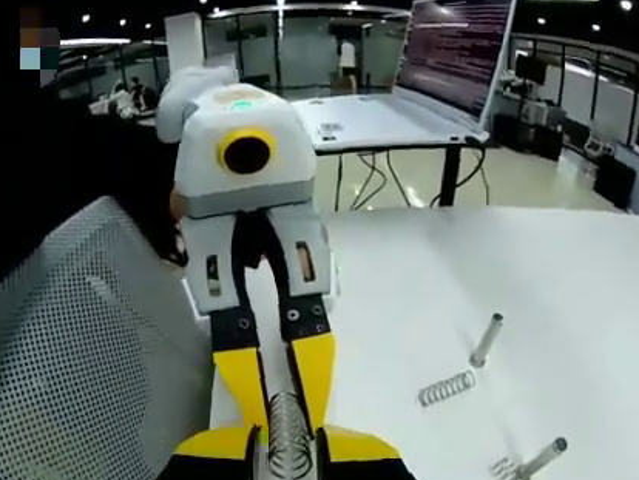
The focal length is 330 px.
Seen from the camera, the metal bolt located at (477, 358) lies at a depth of 0.259 m.
